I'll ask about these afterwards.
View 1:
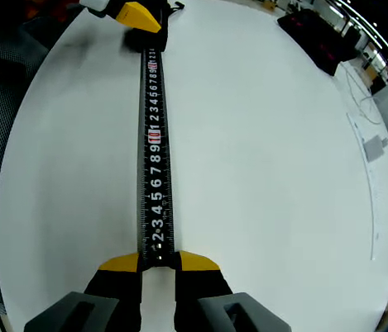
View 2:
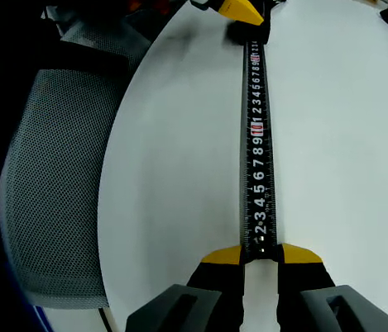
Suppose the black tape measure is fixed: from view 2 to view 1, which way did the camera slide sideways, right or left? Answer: Right.
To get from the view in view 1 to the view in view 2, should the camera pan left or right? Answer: Left.
